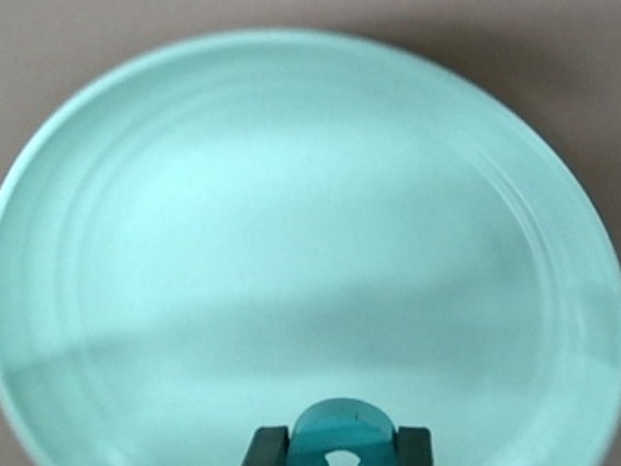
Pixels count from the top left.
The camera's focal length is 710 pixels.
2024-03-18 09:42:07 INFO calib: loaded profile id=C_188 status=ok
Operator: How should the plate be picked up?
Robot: Grip it by the rim, keeping it level.
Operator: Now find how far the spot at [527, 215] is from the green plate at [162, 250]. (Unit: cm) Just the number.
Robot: 11.6
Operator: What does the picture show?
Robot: A round, pale turquoise plate sits on a plain brownish-grey surface, with a teal and black gripper at the bottom edge.
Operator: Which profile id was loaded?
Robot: C_188
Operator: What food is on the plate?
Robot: None; the plate is empty.
